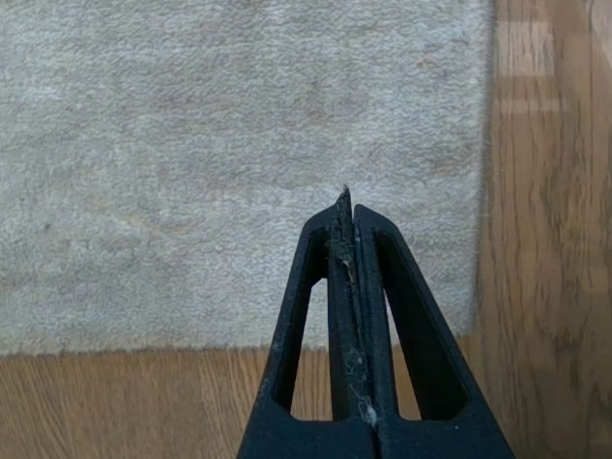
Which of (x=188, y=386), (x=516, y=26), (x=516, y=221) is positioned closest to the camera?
(x=516, y=26)

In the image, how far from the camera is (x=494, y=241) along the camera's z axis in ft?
1.664

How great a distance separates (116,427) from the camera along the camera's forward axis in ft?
1.819

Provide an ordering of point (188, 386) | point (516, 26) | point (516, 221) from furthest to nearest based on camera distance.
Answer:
point (188, 386) > point (516, 221) > point (516, 26)

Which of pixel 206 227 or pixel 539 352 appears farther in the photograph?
pixel 539 352

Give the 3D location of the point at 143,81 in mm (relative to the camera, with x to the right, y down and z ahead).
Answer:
(-121, -109, 468)

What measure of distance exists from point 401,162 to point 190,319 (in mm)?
211

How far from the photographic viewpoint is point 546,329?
1.727 feet

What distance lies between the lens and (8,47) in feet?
1.517

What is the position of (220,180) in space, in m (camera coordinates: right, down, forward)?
(-0.066, -0.037, 0.485)

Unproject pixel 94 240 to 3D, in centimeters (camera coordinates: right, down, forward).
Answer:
(-17.0, 0.9, 49.9)

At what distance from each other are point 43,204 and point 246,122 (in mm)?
174

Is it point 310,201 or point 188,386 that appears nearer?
point 310,201

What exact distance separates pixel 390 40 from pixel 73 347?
35.5 cm

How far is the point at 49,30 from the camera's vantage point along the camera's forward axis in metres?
0.459

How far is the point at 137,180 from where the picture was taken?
1.596 ft

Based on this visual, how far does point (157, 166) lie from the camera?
0.483m

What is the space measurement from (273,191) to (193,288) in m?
0.103

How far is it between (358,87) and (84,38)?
203 mm

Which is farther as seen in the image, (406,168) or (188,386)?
(188,386)

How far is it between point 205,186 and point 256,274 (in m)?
0.080

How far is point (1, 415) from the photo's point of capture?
0.555 meters

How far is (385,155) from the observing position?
0.477m
